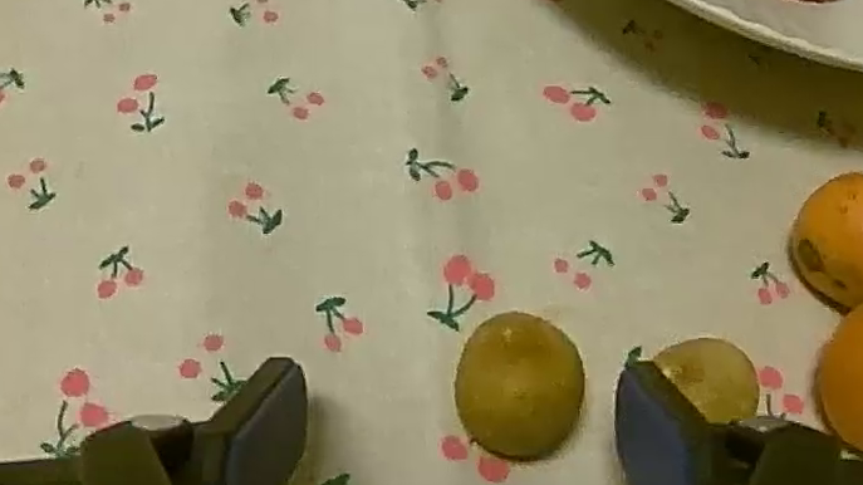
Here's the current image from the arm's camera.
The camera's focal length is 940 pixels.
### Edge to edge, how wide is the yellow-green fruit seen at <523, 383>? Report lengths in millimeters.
24 millimeters, roughly.

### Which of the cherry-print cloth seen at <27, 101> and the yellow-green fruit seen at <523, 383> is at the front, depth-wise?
It looks like the yellow-green fruit is nearer.

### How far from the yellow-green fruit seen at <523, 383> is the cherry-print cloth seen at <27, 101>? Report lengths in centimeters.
Straight line: 13.6 centimeters.

